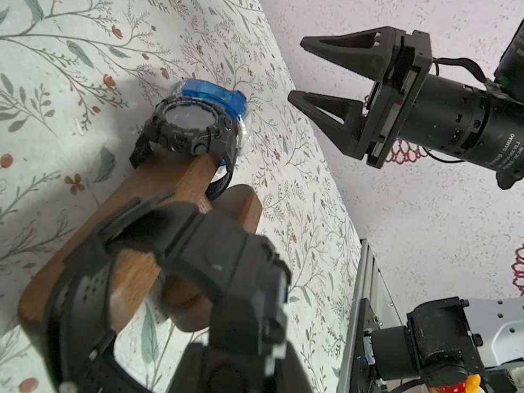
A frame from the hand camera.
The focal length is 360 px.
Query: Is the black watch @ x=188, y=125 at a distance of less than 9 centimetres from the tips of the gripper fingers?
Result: no
